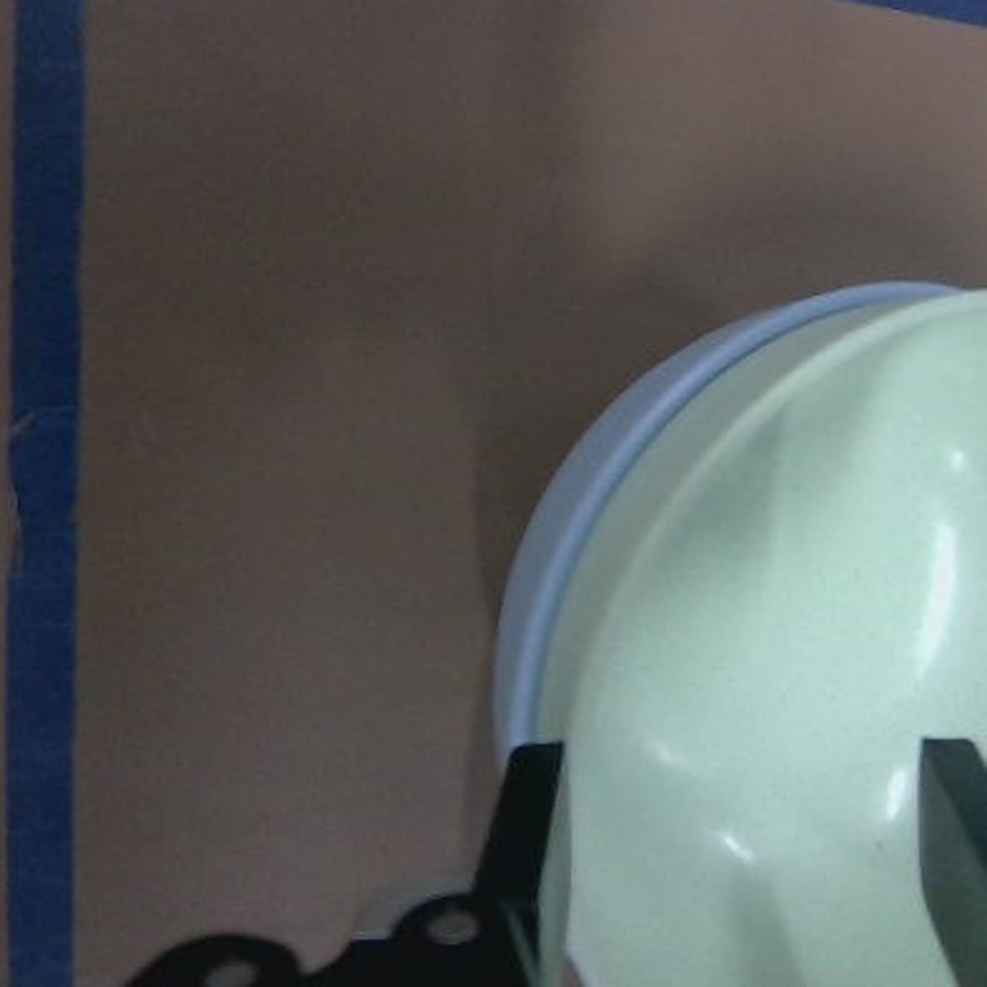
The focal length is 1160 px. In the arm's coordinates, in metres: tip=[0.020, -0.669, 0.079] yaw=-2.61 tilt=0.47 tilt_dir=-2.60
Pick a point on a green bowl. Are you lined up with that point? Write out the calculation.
Green bowl: at (933, 517)
Spot straight below the gripper: (536, 642)
Offset right in the picture ≈ 0.081 m
Offset up in the picture ≈ 0.020 m
Picture right, in the arm's axes = (cos(yaw), sin(yaw)) = (cos(-2.61), sin(-2.61)) = (-0.862, -0.507)
Picture up, in the arm's axes = (-sin(yaw), cos(yaw)) = (0.507, -0.862)
Move = offset right * picture right + offset up * picture up = 0.081 * (-0.862, -0.507) + 0.020 * (0.507, -0.862) = (-0.060, -0.058) m
Target = tip + move = (0.020, -0.669) + (-0.060, -0.058) = (-0.040, -0.727) m
Distance to move = sqrt((-0.060)^2 + (-0.058)^2) = 0.083 m
Lined up (within 0.02 m)? 0.083 >= 0.02, so no
